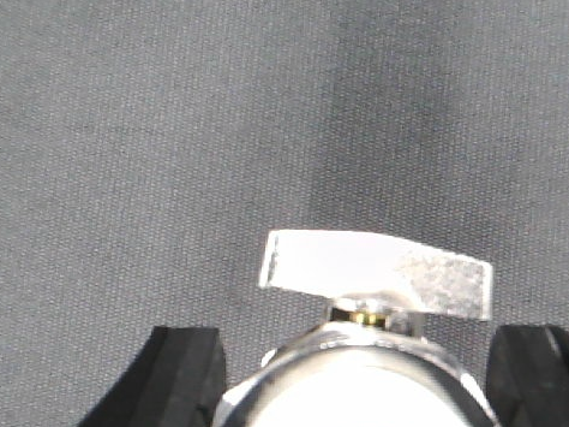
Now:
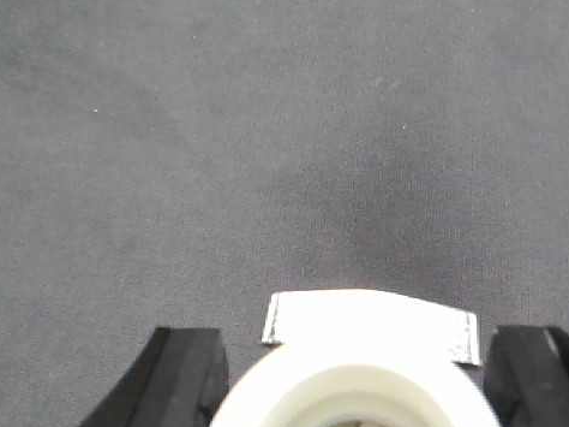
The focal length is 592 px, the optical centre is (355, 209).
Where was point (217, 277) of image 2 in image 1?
[103, 27]
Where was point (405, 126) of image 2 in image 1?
out of view
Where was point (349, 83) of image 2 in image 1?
out of view
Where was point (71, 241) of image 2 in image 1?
out of view
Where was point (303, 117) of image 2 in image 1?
out of view
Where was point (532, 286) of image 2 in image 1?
out of view
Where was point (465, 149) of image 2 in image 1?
out of view
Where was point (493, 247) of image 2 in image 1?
out of view
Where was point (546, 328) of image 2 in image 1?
on the gripper
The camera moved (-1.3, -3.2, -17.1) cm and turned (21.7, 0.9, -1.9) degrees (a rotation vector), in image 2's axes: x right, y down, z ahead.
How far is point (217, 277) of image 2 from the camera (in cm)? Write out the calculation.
In image 1: (103, 27)
Lens distortion: small
With the camera's turn undone = (103, 27) rotated by (-21.7, -0.9, 1.9) degrees = (105, 248)
Disparity in x = 105 - 217 = -112 px
Pixels from centre = 105 - 355 = -250 px
Depth = (focal length * move right - pixels from centre * move ahead) / disparity = (592 * (-1.3) - (-250) * (-17.1)) / (-112) = (-769.6 - 4275) / (-112) = -5044.6 / (-112) = 45.0 cm
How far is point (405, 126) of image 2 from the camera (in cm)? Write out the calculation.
In image 1: out of view, so can't triangulate
Depth ~ 52.5 cm
